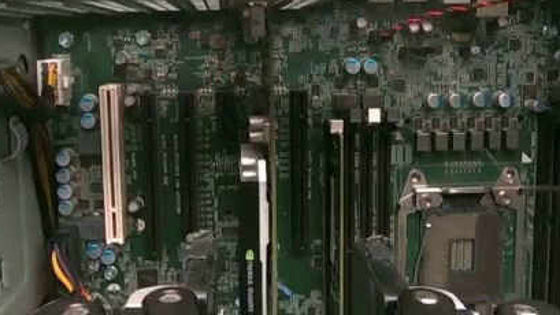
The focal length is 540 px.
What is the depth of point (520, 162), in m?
0.312
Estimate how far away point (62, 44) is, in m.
0.291
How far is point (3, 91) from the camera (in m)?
0.225
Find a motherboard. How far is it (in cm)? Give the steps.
Pixel: (203, 177)
Edge pixels: (60, 223), (539, 155)
Span in pixels = √((539 - 60)² + (223 - 155)²) = 484 px
True span ≈ 27.7 cm
Distance = focal length × true span / span in pixels = 540 × 27.7 / 484 = 30.9 cm
